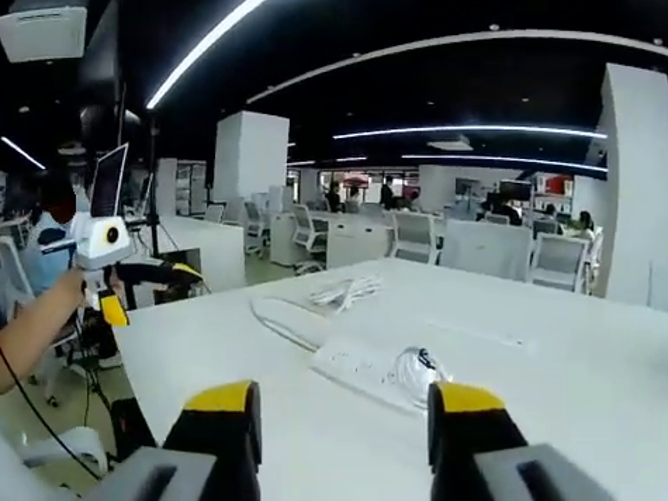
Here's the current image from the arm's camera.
How much distance separates the camera from point (273,18)?
A: 1.2 m
B: 2.3 m
C: 4.1 m
=> B: 2.3 m
Estimate the true distance between point (357,327) and the strip at (360,369).
A: 0.2 m
B: 0.1 m
=> A: 0.2 m
camera to point (214,242) distance pls
A: 2.2 m
B: 4.1 m
C: 1.2 m
=> A: 2.2 m
what's the real distance point (214,242) to point (350,114)
A: 1.8 m
B: 3.9 m
C: 5.8 m
D: 2.6 m
=> B: 3.9 m
How far from the camera would you say the strip at (360,369) is?
A: 0.4 m
B: 0.7 m
=> A: 0.4 m
Which one is closer to the lens, point (357,327) or point (492,365), in this image?
A: point (492,365)
B: point (357,327)
=> A: point (492,365)
Guess how far point (369,163) is from the lens.
A: 2.9 m
B: 5.3 m
=> B: 5.3 m
